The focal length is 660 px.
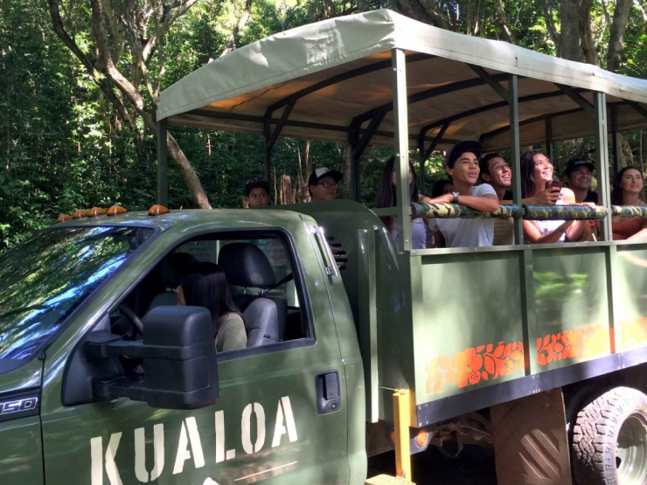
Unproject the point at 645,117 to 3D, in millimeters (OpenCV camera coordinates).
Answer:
(2734, -1061, 5503)

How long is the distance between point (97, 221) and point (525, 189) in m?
3.19

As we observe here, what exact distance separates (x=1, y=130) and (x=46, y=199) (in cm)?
147

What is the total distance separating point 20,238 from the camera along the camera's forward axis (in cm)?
1124

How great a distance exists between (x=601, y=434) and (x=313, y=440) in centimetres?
213

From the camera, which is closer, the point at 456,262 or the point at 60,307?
the point at 60,307

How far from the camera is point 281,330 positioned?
318 centimetres

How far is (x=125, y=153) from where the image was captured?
566 inches

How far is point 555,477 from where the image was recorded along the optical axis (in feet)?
12.5

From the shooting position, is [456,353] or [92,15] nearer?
[456,353]

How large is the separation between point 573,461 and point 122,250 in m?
3.01

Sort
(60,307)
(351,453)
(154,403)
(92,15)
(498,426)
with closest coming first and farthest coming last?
(154,403), (60,307), (351,453), (498,426), (92,15)

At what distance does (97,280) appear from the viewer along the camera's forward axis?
248cm

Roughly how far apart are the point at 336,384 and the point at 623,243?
2436 millimetres

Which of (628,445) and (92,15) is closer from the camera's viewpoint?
(628,445)

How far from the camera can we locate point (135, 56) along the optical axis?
40.3 ft

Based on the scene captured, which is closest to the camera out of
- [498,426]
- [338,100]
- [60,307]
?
[60,307]

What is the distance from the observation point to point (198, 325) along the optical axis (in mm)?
1952

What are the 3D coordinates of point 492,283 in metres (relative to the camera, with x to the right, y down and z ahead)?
(0.89, 0.22, 3.42)

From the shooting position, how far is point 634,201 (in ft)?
17.3

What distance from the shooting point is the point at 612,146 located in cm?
628

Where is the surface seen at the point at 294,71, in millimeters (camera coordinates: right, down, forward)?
(-159, -935, 3606)

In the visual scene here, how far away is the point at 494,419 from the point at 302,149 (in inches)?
460
